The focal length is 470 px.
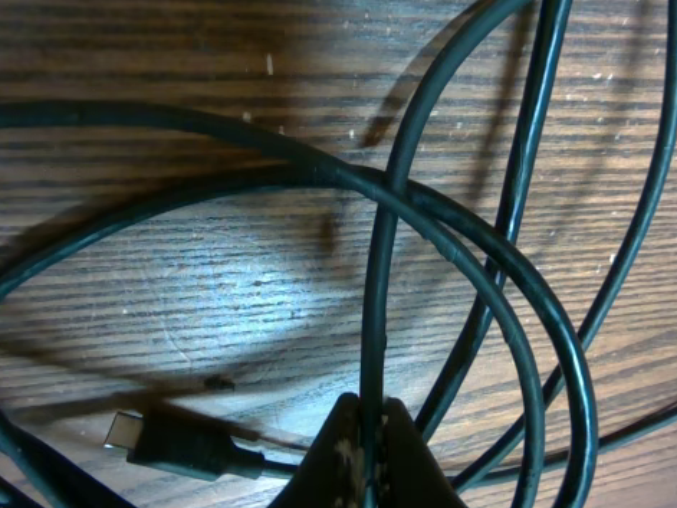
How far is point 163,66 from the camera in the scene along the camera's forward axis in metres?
0.083

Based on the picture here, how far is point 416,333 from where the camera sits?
0.124m

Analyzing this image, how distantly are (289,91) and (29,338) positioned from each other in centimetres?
8.0

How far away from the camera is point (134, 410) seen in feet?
0.407

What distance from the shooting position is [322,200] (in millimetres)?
100

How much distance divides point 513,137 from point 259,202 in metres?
0.055

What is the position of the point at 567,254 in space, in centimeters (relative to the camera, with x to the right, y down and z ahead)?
(6.0, 0.0, 11.7)

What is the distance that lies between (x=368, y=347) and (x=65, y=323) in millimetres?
68

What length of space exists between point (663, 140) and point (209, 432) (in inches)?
5.27

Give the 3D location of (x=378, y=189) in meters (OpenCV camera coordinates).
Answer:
(0.008, -0.012, 0.089)

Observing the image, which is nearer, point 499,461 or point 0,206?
point 0,206

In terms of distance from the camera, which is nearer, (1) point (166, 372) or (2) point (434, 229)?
(2) point (434, 229)

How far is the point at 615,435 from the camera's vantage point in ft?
0.536

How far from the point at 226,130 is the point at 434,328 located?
0.238 ft

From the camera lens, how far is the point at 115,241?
0.326 feet

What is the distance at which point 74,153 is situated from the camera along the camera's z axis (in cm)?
8.9

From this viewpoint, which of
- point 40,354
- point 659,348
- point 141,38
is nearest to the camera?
point 141,38

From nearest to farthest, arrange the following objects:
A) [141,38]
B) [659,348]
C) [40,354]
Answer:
1. [141,38]
2. [40,354]
3. [659,348]

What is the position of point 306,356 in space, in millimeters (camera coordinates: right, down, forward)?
(-8, 26, 122)

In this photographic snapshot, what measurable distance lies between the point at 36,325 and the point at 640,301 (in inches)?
6.15

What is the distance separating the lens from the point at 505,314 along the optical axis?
0.308 feet

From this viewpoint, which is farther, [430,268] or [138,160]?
[430,268]

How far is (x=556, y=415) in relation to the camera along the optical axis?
0.151m
